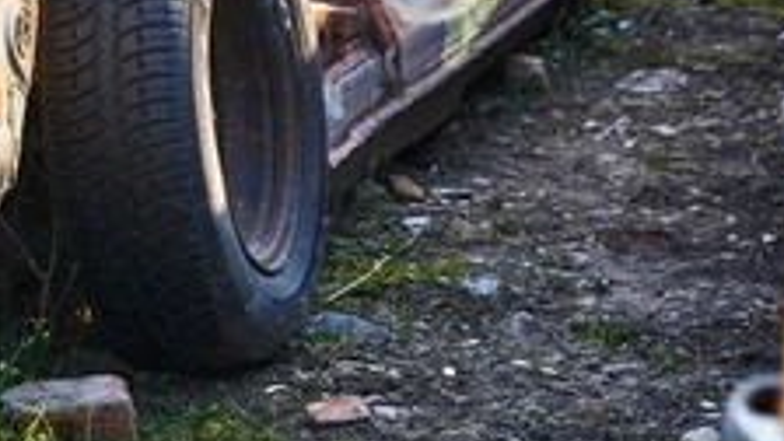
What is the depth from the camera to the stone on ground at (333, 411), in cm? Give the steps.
Edges: (303, 416), (369, 407)
Actual span parallel to the image plane ≈ 9.5 cm
Apparent span = √((369 − 303)² + (416 − 407)²) = 67 px
Focal length ≈ 5190 px
Distance from the camera = focal length × actual span / apparent span = 5190 × 9.5 / 67 = 735.9 cm
